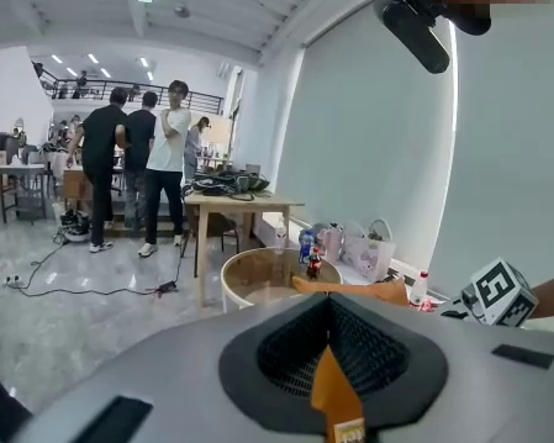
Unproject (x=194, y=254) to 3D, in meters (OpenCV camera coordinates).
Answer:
(-0.863, 0.351, 1.969)

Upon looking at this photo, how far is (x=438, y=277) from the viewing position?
63.1cm

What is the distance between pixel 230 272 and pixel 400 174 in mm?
1031

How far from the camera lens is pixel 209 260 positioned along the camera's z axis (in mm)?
1885

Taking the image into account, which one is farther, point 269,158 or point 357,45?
point 269,158

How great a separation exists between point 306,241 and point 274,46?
2.564 meters

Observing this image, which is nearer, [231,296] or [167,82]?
[231,296]

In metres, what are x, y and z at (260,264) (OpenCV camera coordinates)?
(-0.102, 0.265, 1.172)

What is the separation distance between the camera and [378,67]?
0.847m

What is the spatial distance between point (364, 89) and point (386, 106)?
10.29 inches

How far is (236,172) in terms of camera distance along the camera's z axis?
1.595 m

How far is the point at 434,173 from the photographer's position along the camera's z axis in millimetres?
658

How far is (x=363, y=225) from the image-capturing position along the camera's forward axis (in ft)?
3.641

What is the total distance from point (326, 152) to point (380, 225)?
732 millimetres

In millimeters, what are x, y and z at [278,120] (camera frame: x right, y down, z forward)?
(-24, -1091, 1876)

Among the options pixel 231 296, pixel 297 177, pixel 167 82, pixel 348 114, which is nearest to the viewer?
pixel 231 296

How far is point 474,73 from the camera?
1.202ft

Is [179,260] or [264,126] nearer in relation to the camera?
[179,260]

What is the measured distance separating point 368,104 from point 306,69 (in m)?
1.108

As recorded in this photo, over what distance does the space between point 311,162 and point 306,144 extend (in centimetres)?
20.2

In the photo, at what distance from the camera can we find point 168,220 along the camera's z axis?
251.1cm

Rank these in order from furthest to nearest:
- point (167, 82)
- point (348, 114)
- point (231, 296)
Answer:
point (167, 82) > point (348, 114) > point (231, 296)

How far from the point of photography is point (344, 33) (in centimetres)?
106.9
